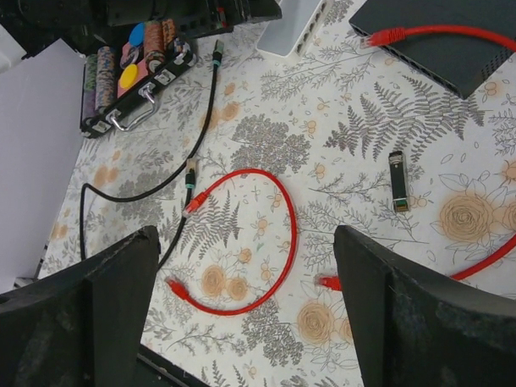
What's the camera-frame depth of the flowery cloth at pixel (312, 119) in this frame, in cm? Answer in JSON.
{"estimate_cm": 44.0}
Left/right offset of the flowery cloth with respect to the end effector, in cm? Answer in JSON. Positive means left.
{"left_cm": -7.8}
